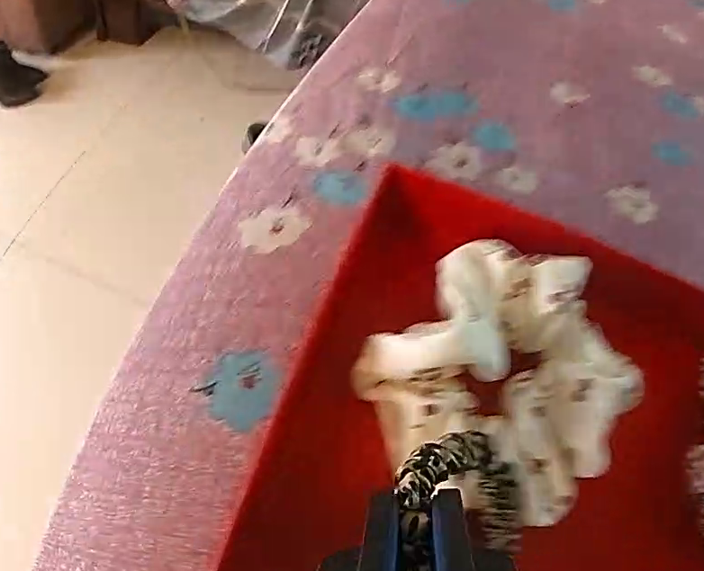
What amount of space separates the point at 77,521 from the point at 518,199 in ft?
0.71

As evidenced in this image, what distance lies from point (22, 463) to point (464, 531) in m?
1.06

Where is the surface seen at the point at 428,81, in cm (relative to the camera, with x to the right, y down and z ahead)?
(3.6, -10.4, 26.6)

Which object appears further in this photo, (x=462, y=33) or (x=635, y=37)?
(x=635, y=37)

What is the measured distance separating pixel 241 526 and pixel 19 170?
4.704ft

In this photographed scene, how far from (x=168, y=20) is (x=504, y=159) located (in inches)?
59.29

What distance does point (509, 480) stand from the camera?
145 mm

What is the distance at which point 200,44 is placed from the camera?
1.47 metres

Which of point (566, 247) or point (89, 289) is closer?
point (566, 247)

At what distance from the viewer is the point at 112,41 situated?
58.75 inches

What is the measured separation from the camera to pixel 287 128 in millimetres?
243

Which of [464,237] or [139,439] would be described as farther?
[464,237]

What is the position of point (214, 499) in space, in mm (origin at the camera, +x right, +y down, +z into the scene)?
(-44, 64, 157)

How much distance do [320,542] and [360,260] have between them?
0.300 ft

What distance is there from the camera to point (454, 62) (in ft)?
0.91

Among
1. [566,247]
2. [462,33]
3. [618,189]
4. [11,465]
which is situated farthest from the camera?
[11,465]

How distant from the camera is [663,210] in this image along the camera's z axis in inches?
9.59

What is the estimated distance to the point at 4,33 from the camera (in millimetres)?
1382

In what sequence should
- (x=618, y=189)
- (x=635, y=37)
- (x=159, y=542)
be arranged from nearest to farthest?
(x=159, y=542), (x=618, y=189), (x=635, y=37)

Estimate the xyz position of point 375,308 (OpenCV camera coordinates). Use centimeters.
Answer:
(0.8, 0.8, 19.1)

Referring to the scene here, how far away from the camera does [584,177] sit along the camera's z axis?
248 mm

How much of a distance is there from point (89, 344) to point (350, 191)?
95.7 cm

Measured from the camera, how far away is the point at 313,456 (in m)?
0.16
